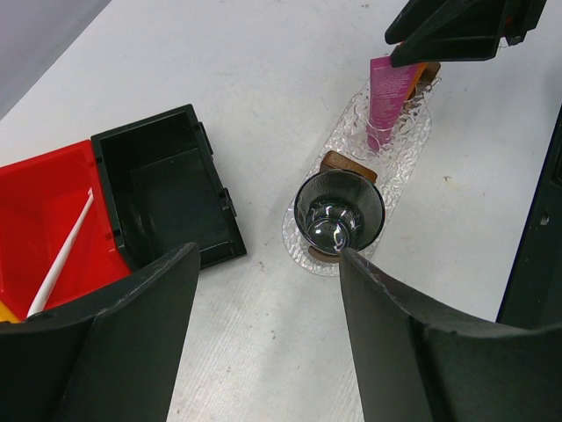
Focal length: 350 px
[request] Camera distance of the black bin, in m? Just the number.
[reply] 0.446
[request] Give a pixel on a red bin, and its distance along the optical axis in m.
[reply] <44, 211>, 0.433 m
[request] How far into the scene is point <518, 312>, counting from the camera, in m? Just the number.
[reply] 0.389
